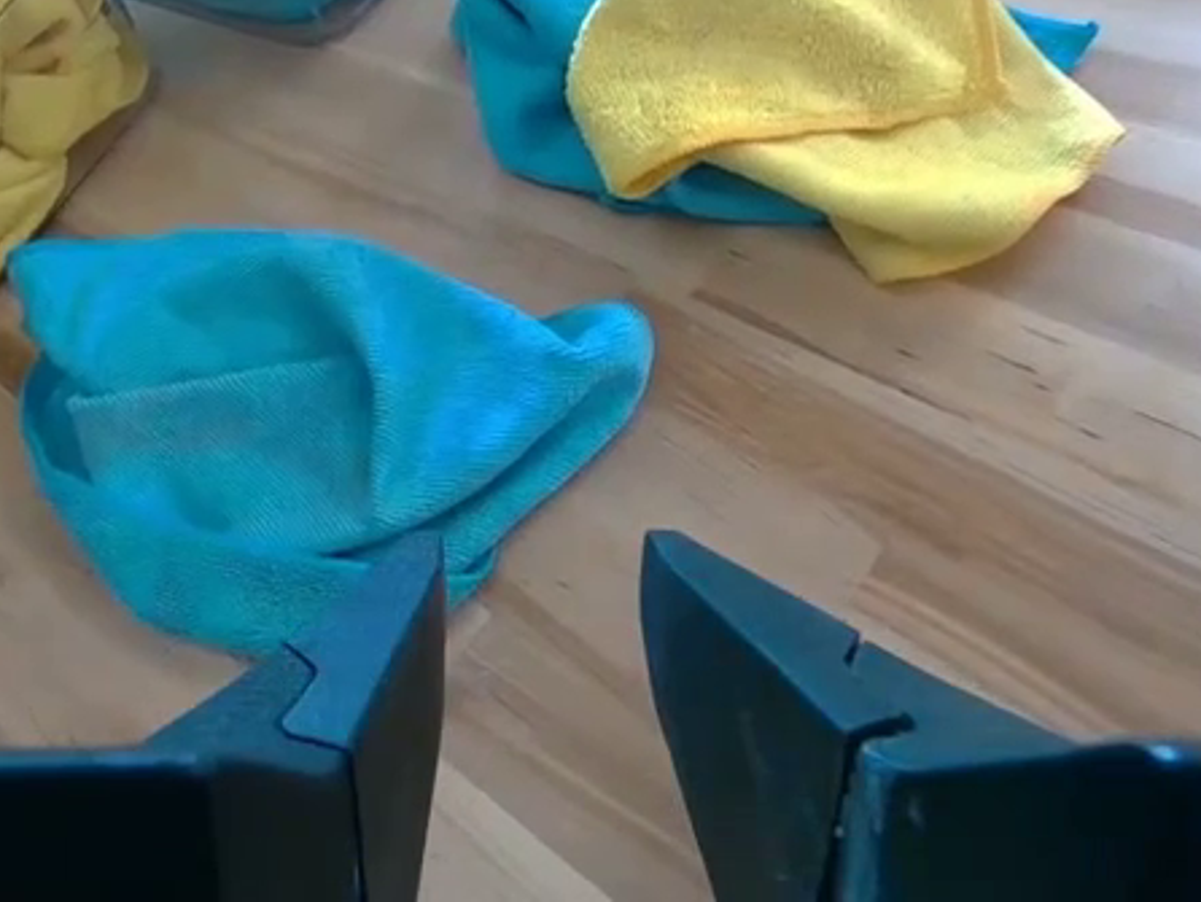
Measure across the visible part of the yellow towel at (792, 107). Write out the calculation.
True span: about 17.5 cm
Edges: (572, 107), (1100, 107)
Span in pixels = 1100 - 572 = 528 px
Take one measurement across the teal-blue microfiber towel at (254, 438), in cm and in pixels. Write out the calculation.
True span: about 22.6 cm
Edges: (30, 455), (632, 410)
Span in pixels = sqrt((632 - 30)^2 + (455 - 410)^2) = 604 px
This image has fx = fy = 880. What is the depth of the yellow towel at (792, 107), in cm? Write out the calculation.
Distance = focal length * true span / span in pixels = 880 * 17.5 / 528 = 29.2 cm
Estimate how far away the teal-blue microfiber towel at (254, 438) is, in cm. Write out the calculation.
Distance = focal length * true span / span in pixels = 880 * 22.6 / 604 = 32.9 cm
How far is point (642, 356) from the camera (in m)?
0.286
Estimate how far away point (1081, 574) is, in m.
0.241
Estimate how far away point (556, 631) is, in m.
0.271
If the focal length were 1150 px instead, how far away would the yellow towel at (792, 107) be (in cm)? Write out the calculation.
Distance = focal length * true span / span in pixels = 1150 * 17.5 / 528 = 38.1 cm
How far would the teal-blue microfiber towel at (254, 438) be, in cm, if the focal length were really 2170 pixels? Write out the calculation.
Distance = focal length * true span / span in pixels = 2170 * 22.6 / 604 = 81.2 cm
